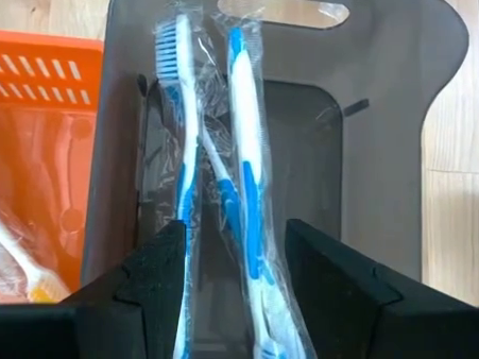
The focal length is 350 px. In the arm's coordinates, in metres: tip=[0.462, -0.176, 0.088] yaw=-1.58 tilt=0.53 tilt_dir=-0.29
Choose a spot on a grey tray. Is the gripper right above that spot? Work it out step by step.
Grey tray: at (390, 40)
Going straight down, the gripper lands at: (198, 230)
Offset right in the picture ≈ 0.079 m
Offset up in the picture ≈ 0.083 m
Picture right, in the arm's axes = (cos(yaw), sin(yaw)) = (cos(-1.58), sin(-1.58)) = (-0.009, -1.000)
Picture up, in the arm's axes = (-sin(yaw), cos(yaw)) = (1.000, -0.009)
Move = offset right · picture right + offset up · picture up = 0.079 · (-0.009, -1.000) + 0.083 · (1.000, -0.009) = (0.082, -0.080) m
New position = tip + move = (0.462, -0.176) + (0.082, -0.080) = (0.544, -0.256) m
Distance to move = √(0.082² + (-0.080)²) = 0.115 m
Lined up (within 0.02 m)? 0.115 ≥ 0.02, so no
